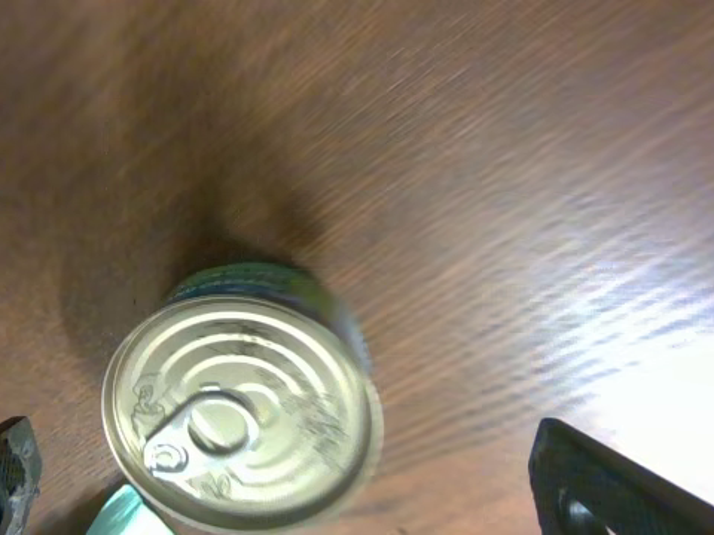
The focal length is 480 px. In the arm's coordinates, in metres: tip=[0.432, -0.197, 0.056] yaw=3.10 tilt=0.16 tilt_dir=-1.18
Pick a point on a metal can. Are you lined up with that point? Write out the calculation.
Metal can: at (243, 425)
Going straight down, the gripper lands at: (295, 366)
Offset right in the picture ≈ -0.014 m
Offset up in the picture ≈ -0.019 m
Picture right, in the arm's axes = (cos(yaw), sin(yaw)) = (cos(3.10), sin(3.10)) = (-0.999, 0.042)
Picture up, in the arm's axes = (-sin(yaw), cos(yaw)) = (-0.042, -0.999)
Move = offset right * picture right + offset up * picture up = -0.014 * (-0.999, 0.042) + (-0.019) * (-0.042, -0.999) = (0.015, 0.018) m
Goal = tip + move = (0.432, -0.197) + (0.015, 0.018) = (0.447, -0.179) m
Length of the move = sqrt(0.015^2 + 0.018^2) = 0.023 m
Lined up (within 0.02 m)? 0.023 >= 0.02, so no
